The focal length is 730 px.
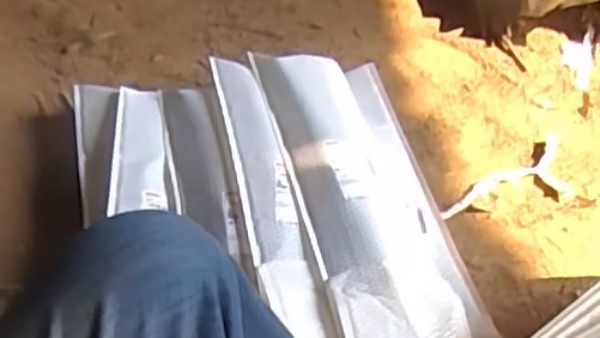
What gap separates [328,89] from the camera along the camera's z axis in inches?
47.77

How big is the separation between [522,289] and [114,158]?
63.0cm

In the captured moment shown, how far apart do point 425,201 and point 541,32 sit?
0.499 m

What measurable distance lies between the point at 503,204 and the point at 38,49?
2.940 feet

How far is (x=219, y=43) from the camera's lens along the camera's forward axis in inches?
56.35

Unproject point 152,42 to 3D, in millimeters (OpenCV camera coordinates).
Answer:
(-272, -234, 1407)

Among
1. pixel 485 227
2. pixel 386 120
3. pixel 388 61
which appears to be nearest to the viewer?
pixel 485 227

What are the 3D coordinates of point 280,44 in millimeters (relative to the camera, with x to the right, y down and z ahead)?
(-34, -236, 1426)

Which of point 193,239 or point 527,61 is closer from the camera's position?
point 193,239

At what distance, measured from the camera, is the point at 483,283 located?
103.8 centimetres

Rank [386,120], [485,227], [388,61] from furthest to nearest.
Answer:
[388,61], [386,120], [485,227]

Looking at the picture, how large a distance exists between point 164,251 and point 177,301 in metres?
0.035

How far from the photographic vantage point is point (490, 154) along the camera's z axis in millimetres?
1196

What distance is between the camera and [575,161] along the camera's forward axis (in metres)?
1.172

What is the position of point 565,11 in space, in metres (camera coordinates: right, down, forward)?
(0.509, -0.300, 1.377)

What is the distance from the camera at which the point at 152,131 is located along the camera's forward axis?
1169 mm

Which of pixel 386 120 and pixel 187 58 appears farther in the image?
pixel 187 58

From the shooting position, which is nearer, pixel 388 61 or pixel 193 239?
pixel 193 239

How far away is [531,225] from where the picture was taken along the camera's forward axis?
3.577 feet

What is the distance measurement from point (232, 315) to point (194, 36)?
1010 millimetres

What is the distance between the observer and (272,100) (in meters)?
1.190

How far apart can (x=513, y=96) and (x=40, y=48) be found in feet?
2.868

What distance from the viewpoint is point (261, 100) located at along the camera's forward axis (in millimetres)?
1196
